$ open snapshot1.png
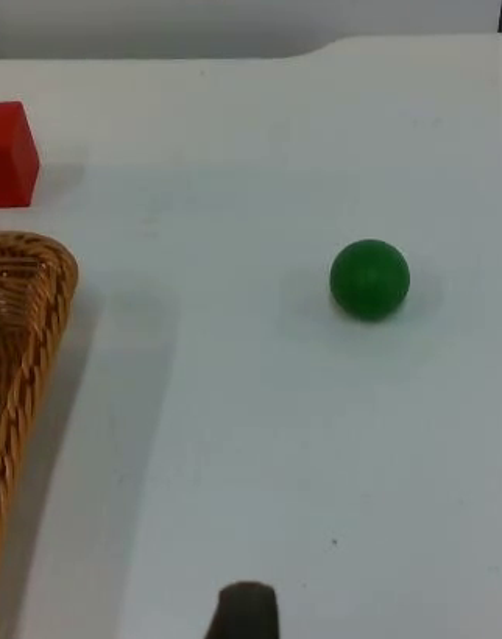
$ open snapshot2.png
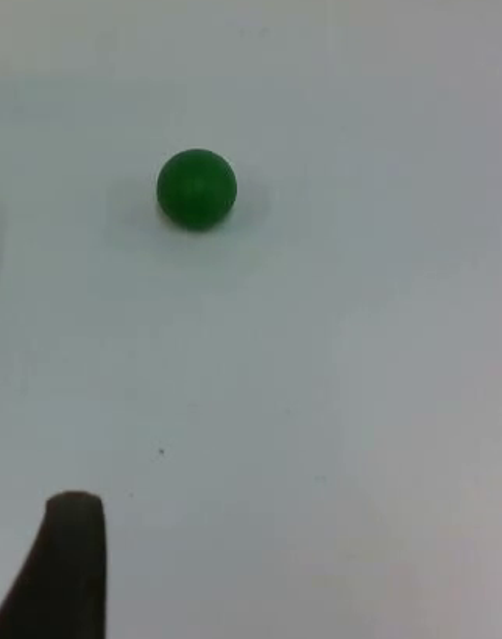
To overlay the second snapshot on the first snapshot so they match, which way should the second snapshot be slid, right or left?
right
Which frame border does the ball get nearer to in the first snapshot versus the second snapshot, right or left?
right
